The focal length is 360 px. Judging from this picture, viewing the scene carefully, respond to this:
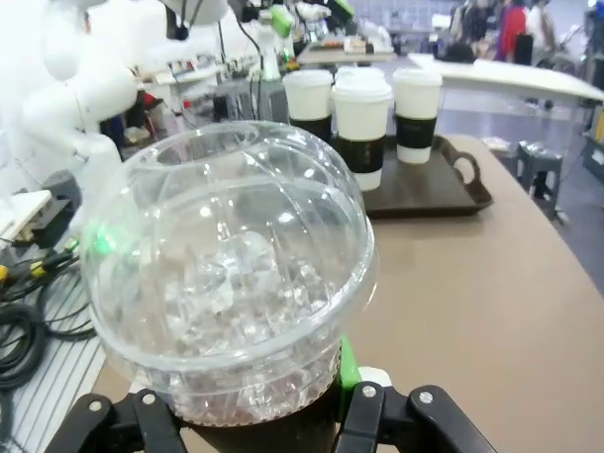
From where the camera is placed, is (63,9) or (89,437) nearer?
(89,437)

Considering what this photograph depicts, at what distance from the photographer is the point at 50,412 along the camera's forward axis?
15.96 inches

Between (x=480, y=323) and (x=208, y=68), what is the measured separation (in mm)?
2331

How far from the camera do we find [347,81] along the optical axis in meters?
0.508

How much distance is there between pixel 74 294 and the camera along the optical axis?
2.074ft

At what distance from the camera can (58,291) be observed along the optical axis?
2.096 ft

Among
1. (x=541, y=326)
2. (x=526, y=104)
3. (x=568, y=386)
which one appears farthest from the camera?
(x=526, y=104)

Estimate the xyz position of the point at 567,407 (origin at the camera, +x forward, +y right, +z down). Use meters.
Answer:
(0.235, 0.247, 0.165)

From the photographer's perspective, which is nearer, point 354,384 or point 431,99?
point 354,384

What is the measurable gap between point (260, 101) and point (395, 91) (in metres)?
1.793

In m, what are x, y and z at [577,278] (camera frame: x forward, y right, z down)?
(0.367, 0.359, 0.065)

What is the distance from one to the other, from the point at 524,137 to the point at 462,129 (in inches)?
26.32

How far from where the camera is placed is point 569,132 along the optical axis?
75.40 inches

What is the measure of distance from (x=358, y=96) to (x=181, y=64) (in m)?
1.965

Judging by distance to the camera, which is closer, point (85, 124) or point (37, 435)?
point (37, 435)

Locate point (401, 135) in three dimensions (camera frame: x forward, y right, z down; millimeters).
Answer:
(624, 181, -167)

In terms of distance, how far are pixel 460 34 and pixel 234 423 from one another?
6.984 meters

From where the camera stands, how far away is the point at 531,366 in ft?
0.924

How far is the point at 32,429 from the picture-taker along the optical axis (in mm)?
372

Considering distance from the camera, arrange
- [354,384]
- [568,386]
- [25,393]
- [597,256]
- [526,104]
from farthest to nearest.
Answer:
[526,104] → [597,256] → [25,393] → [568,386] → [354,384]

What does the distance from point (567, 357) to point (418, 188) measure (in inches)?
14.22

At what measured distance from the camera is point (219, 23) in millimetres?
2129

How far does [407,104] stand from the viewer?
577mm
